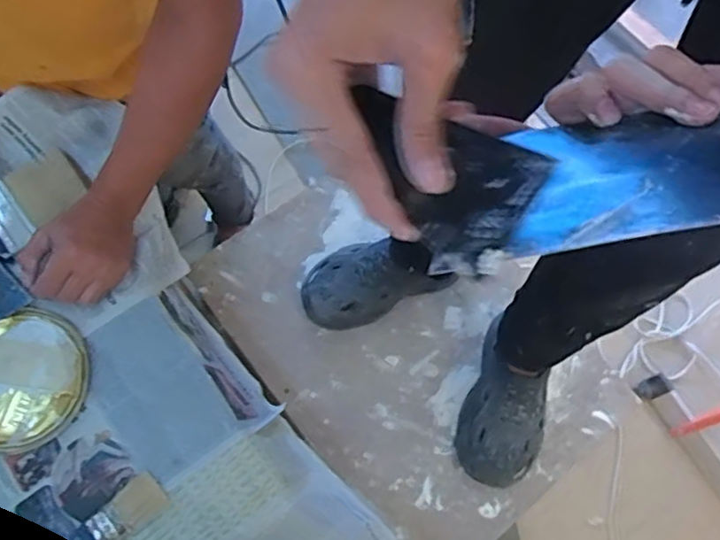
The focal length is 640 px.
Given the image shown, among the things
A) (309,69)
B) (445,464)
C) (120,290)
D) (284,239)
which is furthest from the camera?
(284,239)

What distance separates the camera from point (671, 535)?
155.2 cm

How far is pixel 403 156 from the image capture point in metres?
0.28

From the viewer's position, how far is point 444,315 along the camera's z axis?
3.386 ft

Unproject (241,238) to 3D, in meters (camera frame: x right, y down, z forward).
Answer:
(-0.194, -0.051, 1.037)

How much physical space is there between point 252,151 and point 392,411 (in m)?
1.00

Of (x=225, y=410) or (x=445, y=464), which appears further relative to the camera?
(x=445, y=464)

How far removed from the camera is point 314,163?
5.958 feet

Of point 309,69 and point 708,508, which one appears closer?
point 309,69

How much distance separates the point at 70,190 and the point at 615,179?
2.117 feet

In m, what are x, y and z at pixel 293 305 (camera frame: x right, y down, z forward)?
(-0.106, 0.057, 1.014)

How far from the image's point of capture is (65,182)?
0.74 m

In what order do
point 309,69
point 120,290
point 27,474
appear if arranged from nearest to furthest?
point 309,69 < point 27,474 < point 120,290

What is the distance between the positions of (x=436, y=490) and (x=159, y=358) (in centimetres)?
45.9

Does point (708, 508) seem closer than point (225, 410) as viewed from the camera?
No

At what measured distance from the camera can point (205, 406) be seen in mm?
697

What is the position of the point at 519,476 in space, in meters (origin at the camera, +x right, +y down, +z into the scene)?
(0.229, 0.298, 0.933)

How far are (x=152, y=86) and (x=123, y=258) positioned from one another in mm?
191

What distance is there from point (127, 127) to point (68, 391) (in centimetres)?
29.5

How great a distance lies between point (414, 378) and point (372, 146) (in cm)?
76.4

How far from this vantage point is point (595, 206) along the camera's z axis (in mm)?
273

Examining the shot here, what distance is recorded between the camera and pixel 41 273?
0.68 metres

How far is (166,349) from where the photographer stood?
71.1 cm
